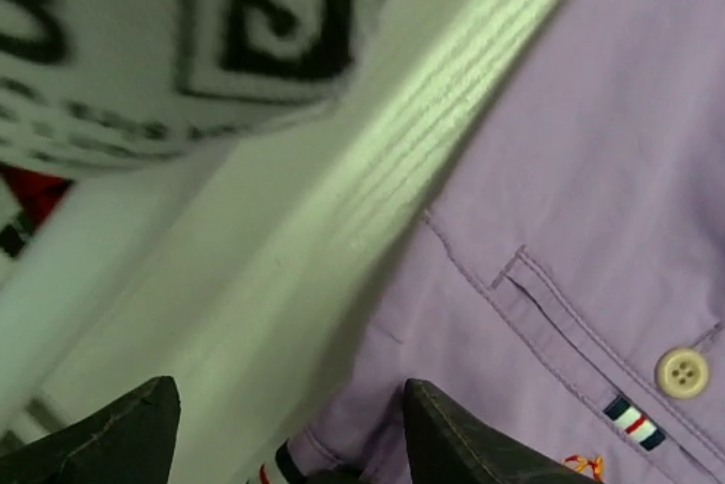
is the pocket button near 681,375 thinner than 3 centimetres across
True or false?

True

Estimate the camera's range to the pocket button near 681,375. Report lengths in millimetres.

166 millimetres

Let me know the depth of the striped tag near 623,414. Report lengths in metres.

0.171 metres

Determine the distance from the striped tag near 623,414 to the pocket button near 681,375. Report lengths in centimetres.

2.0 centimetres

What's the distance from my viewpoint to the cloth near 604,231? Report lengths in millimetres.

167 millimetres

